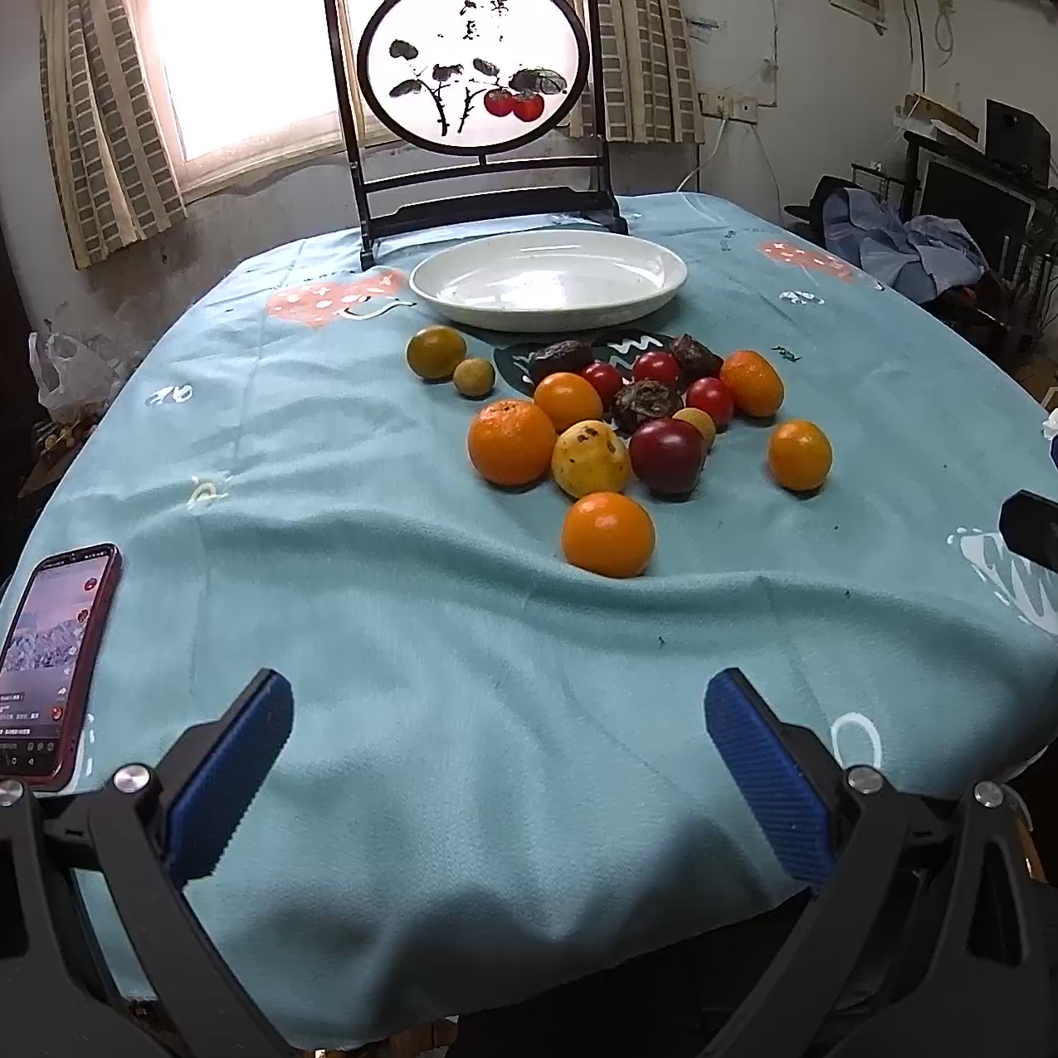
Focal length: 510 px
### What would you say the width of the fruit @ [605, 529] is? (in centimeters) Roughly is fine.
I'd say 4 centimeters.

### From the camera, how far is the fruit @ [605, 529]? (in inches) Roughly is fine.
It's about 8 inches away.

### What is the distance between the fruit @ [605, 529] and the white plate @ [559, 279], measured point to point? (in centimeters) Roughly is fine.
That's roughly 36 centimeters.

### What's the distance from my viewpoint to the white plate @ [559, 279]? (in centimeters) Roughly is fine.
About 47 centimeters from the camera.

